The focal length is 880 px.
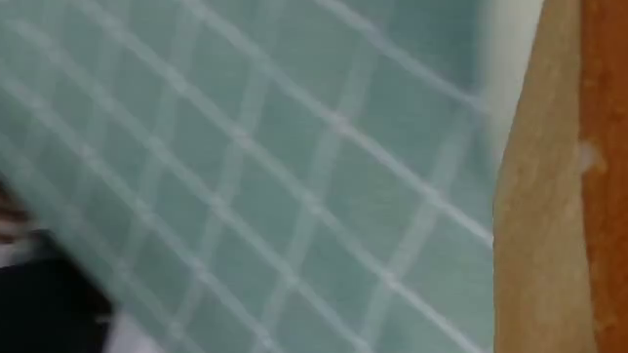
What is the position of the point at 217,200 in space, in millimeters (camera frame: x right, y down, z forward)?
(-47, 12, 432)

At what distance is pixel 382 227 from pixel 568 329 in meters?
0.246

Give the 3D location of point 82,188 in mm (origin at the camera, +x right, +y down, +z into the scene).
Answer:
(-136, 7, 515)

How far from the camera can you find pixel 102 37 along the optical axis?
0.477 meters

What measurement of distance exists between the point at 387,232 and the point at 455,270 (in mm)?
35

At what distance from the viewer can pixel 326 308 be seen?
389mm

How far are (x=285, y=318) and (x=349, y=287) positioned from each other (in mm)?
46

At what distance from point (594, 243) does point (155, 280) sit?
1.307ft

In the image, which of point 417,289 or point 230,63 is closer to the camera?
point 417,289

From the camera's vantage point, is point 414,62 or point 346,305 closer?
point 414,62

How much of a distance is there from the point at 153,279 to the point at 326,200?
14.2cm

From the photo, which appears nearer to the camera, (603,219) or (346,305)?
(603,219)

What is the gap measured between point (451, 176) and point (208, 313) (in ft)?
0.566

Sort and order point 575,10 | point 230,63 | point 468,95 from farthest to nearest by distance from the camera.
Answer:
1. point 230,63
2. point 468,95
3. point 575,10

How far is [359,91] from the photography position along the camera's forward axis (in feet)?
1.182

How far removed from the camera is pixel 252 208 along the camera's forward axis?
0.415 metres

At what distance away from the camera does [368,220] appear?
1.201 feet

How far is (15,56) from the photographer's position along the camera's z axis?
1.791 feet

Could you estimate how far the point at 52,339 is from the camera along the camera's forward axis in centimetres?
49.1

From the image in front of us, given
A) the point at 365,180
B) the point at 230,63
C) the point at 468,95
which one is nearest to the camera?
the point at 468,95

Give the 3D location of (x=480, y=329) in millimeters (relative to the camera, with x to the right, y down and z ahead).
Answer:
(63, 58, 334)

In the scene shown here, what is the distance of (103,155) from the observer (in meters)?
0.495

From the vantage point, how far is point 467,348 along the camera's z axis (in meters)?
0.338
